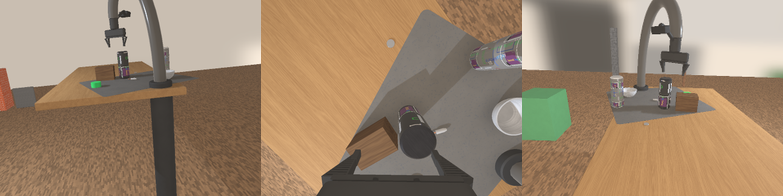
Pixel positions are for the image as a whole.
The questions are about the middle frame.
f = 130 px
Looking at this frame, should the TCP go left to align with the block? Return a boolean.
True
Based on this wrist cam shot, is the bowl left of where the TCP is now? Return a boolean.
False
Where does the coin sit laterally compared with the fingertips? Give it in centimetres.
1.2 to the left
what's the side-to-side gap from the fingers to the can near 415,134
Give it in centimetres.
2.7 to the right
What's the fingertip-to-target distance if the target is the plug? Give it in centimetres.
18.7
